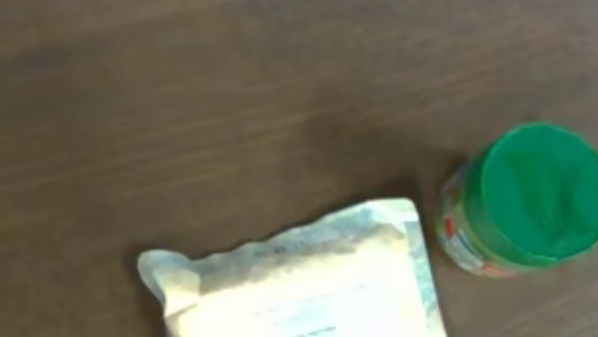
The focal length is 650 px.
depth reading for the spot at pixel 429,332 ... 13.3 inches
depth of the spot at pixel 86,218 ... 14.1 inches
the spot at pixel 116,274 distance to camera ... 13.8 inches
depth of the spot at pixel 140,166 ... 14.5 inches
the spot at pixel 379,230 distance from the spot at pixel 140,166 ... 5.4 inches
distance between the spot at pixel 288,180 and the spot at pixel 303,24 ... 3.9 inches
